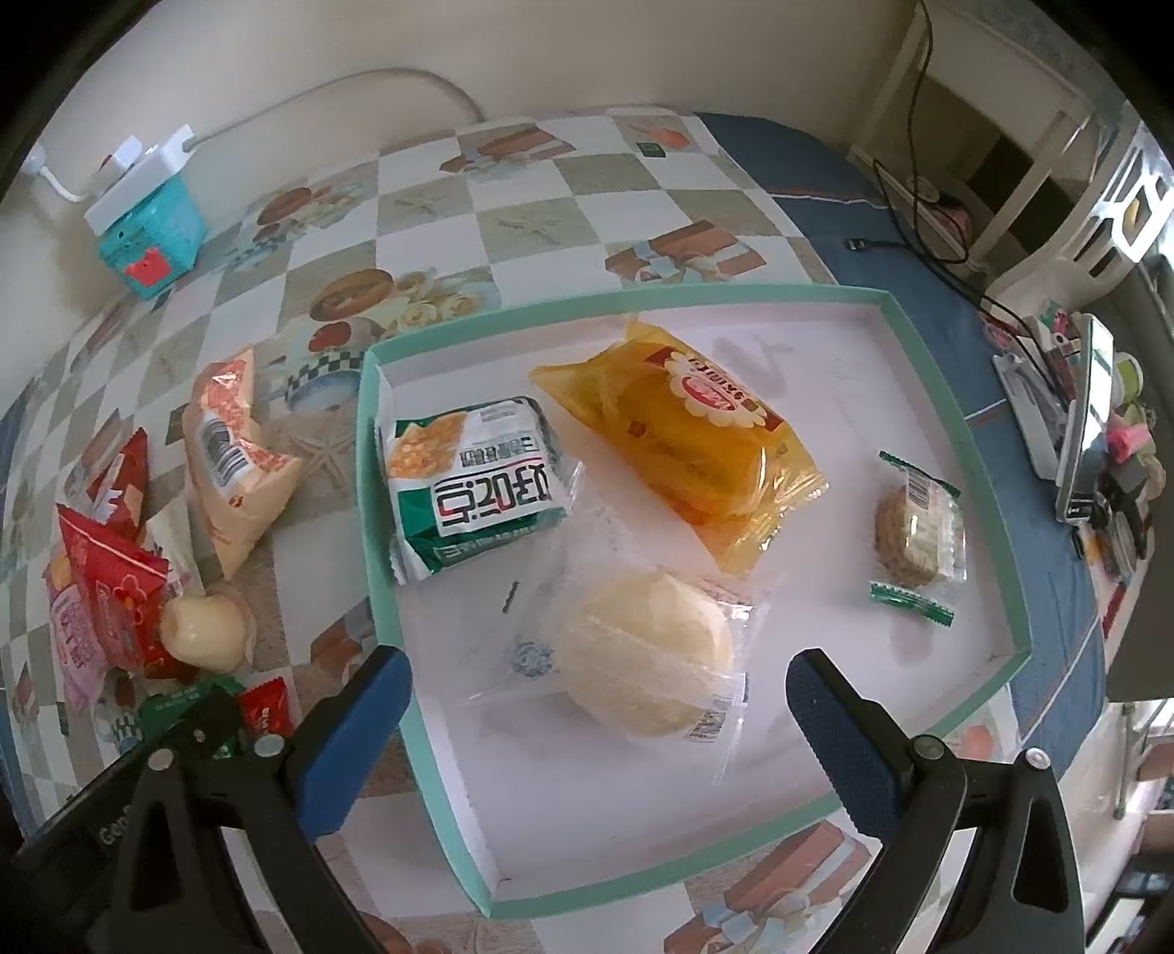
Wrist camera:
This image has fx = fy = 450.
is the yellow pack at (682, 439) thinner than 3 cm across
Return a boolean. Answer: false
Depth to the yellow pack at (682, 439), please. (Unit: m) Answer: 0.15 m from the camera.
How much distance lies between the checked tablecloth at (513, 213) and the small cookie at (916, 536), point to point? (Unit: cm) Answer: Looks like 29 cm.
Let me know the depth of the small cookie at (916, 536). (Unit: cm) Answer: It's 17 cm away.
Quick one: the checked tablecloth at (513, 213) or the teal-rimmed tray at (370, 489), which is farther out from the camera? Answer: Farther: the checked tablecloth
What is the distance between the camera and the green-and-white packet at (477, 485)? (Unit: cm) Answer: About 15 cm.
